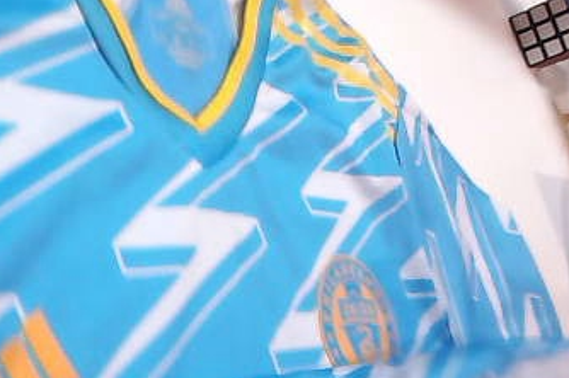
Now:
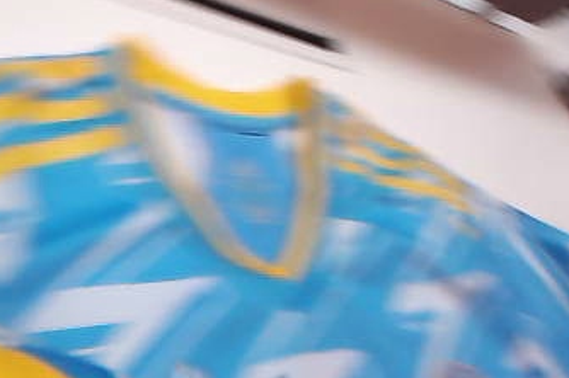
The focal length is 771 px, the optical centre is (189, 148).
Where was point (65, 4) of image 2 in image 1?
out of view
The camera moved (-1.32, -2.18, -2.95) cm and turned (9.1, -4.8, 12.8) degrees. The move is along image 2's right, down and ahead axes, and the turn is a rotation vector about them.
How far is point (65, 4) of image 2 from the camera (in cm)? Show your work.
Match in image 1: out of view, so can't triangulate
Depth ≈ 38.3 cm
